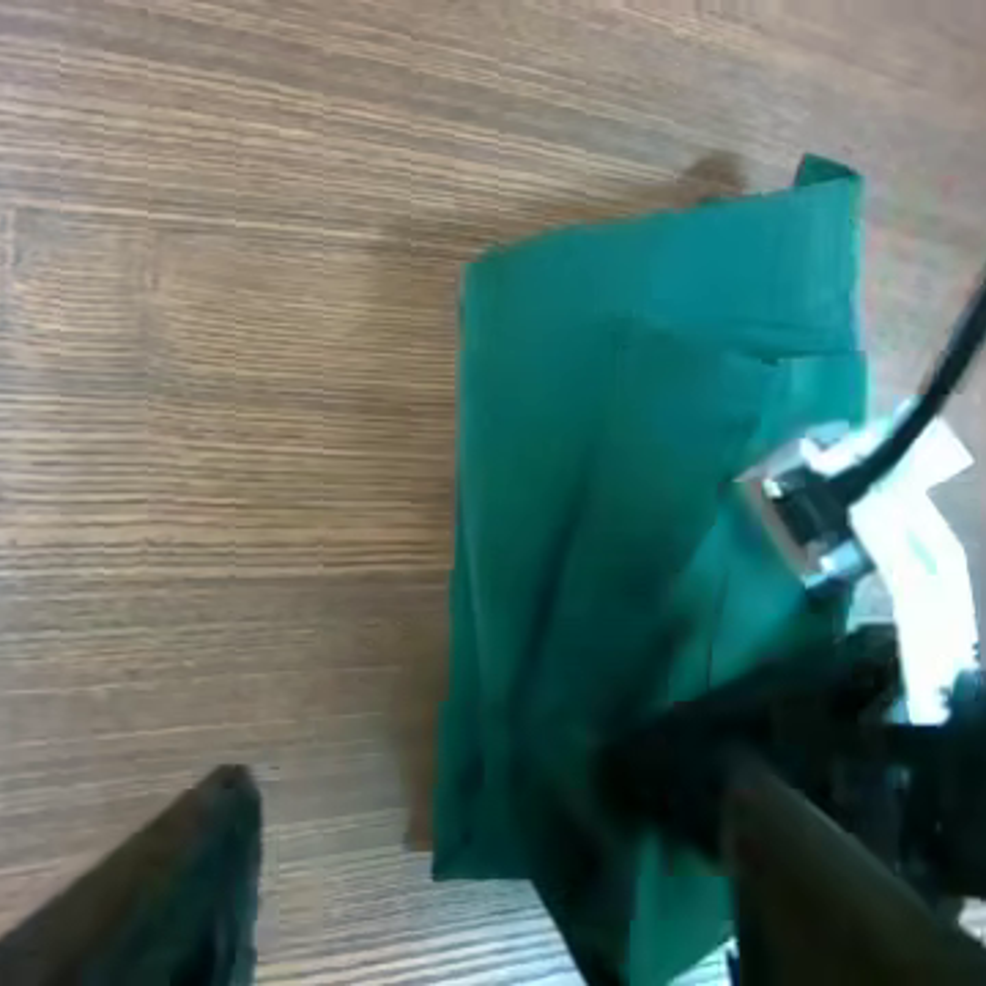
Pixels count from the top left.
Teleop check — nudging the hand 11cm forward, would it still be short of the green garment seen at <623, 549>? Format: JSON Answer: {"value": true}
How far laterally do the gripper fingers have to travel to be aligned with the green garment seen at <623, 549>, in centimetres? Format: JSON Positive means left. Answer: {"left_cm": -4}
